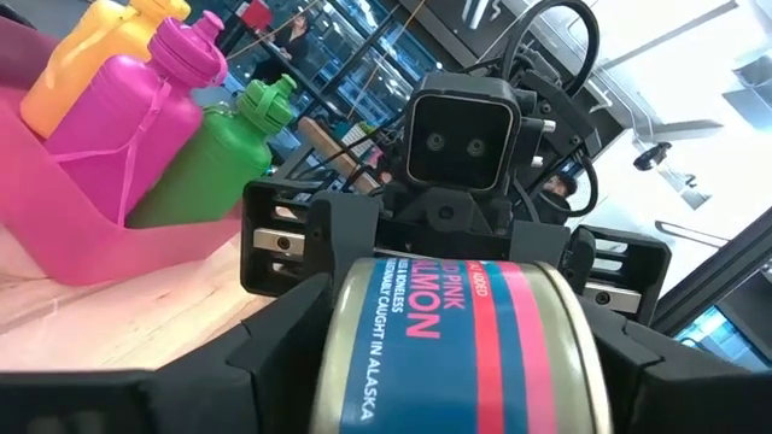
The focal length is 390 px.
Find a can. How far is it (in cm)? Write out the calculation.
Pixel: (462, 353)
Opposite edges: (326, 345), (594, 345)
Size in the image = 594 - 326 = 268 px
True size ≈ 4.6 cm
Distance = focal length · true size / size in the image = 390 · 4.6 / 268 = 6.7 cm
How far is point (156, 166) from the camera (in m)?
0.304
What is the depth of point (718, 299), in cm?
49.0
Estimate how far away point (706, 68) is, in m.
3.132
